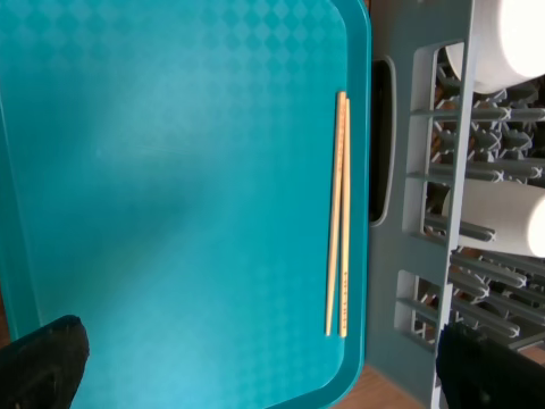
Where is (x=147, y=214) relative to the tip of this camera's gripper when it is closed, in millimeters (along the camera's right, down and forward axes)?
(-95, -27, 191)

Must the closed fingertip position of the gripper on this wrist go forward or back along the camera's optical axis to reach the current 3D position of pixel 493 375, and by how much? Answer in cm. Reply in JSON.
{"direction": "back", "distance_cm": 2.1}

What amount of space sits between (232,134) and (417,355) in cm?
25.3

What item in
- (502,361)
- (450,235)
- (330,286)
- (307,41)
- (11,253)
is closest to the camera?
(502,361)

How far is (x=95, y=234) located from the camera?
27.3 centimetres

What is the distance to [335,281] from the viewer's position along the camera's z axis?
1.218 feet

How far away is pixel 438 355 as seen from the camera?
0.097 m

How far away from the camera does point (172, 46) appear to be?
0.273 metres

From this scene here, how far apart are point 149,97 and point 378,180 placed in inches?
8.58

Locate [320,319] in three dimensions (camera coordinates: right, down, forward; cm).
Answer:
(4.9, 11.7, 37.5)

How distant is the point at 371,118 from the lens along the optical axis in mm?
353

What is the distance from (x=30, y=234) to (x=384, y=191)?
293mm

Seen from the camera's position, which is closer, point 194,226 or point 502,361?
point 502,361

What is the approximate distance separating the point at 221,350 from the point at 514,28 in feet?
1.169

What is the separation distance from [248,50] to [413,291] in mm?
253

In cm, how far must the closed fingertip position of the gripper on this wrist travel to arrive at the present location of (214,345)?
25.7

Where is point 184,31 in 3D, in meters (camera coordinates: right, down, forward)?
(-0.066, -0.130, 0.275)

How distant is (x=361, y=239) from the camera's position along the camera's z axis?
36.2 cm

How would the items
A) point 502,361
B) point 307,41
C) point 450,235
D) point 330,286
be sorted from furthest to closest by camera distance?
point 330,286
point 307,41
point 450,235
point 502,361

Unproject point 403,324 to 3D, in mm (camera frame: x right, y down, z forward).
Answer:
(123, 112, 347)

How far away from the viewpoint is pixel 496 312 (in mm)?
465

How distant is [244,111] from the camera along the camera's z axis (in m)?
0.305

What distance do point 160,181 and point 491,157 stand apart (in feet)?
1.167

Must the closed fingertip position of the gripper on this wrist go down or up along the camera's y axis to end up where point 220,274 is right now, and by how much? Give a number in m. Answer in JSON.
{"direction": "down", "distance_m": 0.027}

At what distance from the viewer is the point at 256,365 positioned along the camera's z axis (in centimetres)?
35.1

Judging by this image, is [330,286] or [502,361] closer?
[502,361]
